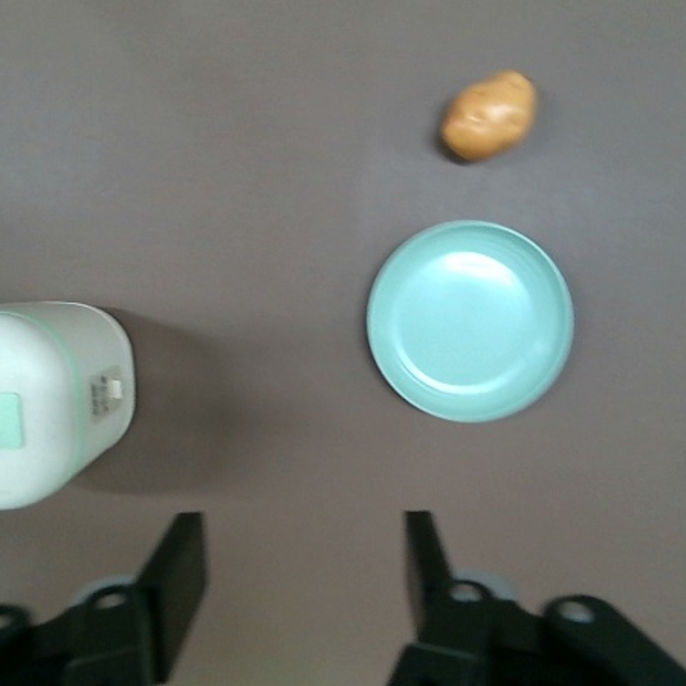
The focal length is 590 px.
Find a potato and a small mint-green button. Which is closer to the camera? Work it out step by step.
Potato: at (489, 116), depth ≈ 53.0 cm
Small mint-green button: at (5, 404), depth ≈ 44.7 cm
Comparison: 44.7 < 53.0
Closer: small mint-green button
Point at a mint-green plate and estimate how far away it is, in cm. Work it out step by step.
Location: (469, 312)
Opposite edges: (367, 321), (572, 321)
Apparent size = 572 - 367 = 205 px
Real size ≈ 20.1 cm
Depth = focal length * real size / apparent size = 590 * 20.1 / 205 = 57.8 cm
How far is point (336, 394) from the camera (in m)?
0.62
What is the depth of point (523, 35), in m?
0.57
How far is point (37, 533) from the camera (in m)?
0.65
